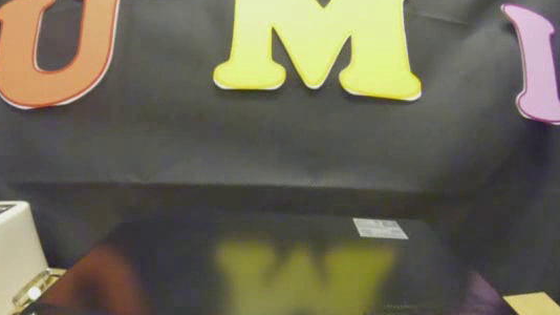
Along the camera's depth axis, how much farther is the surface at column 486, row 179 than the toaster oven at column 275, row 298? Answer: Approximately 368 mm
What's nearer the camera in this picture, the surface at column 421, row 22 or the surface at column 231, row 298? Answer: The surface at column 231, row 298
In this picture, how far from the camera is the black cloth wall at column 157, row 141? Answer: Approximately 527 mm
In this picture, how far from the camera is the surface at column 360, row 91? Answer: Approximately 552 mm
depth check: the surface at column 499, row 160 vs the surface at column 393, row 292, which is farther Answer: The surface at column 499, row 160
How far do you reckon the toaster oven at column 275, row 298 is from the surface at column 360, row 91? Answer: Approximately 444 mm
